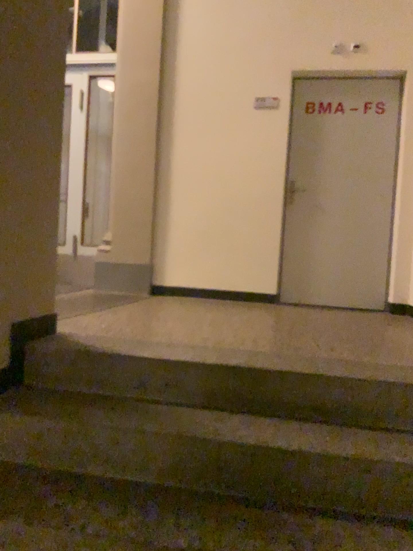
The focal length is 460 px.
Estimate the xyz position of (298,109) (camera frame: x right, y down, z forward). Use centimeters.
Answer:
(83, -142, 411)

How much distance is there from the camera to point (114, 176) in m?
4.20

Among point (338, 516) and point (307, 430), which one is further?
point (307, 430)

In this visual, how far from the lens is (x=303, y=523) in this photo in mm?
1253

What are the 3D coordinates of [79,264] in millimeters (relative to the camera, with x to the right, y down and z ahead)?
(-1331, -50, 4891)

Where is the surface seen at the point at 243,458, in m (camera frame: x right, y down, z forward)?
(0.11, 0.57, 1.40)

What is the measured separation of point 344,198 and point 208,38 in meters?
1.86

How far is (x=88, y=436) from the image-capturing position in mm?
1472

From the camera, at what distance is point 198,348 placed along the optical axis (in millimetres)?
1973

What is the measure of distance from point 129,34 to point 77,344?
3281 millimetres

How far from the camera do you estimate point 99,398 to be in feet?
5.39

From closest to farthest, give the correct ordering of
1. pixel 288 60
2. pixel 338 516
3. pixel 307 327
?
pixel 338 516 < pixel 307 327 < pixel 288 60

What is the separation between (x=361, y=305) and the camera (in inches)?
159

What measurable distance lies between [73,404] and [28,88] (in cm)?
117

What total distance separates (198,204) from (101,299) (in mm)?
1247

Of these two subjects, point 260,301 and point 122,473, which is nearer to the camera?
point 122,473

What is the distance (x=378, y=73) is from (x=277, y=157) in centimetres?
107

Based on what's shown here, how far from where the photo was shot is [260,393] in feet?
5.48

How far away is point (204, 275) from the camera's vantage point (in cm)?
417

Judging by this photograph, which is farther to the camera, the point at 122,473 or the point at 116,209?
the point at 116,209

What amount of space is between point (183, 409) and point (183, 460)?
0.21 m

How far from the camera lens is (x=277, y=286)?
4.12m

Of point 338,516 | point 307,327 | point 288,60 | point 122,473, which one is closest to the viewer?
point 338,516
